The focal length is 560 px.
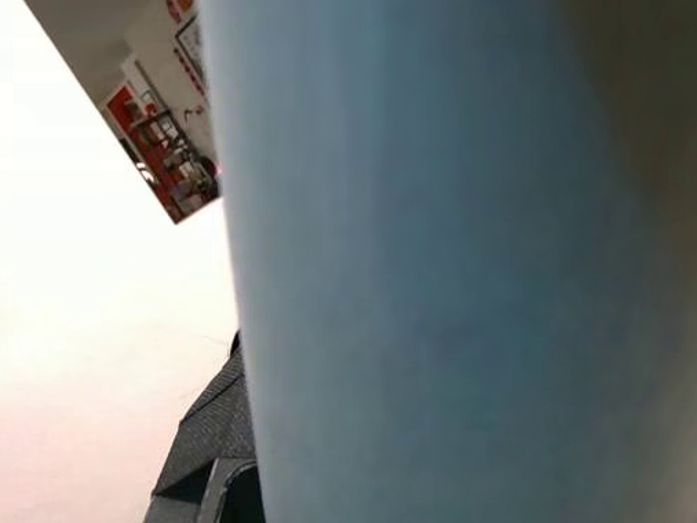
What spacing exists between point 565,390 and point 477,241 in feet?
0.057

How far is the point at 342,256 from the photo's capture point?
0.172ft

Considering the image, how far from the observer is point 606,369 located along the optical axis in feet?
0.170

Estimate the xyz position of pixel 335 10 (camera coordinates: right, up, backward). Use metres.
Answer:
(-0.001, 0.021, -0.045)

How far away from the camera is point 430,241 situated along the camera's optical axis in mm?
49

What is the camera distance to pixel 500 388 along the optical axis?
0.053 metres

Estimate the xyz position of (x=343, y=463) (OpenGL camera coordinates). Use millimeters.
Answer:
(0, -22, -62)

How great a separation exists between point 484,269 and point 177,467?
48mm

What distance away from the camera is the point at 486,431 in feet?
0.181

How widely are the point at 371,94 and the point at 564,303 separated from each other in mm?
25

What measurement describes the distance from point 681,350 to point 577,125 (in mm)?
25

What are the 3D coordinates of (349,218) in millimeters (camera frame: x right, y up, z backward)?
(0, 4, -51)

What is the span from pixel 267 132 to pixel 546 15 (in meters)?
0.026

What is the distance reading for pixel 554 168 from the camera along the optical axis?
0.045 m

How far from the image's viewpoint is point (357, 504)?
0.063m

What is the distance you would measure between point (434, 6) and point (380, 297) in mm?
26

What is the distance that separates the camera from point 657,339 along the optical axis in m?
0.051

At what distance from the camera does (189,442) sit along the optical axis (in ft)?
0.244
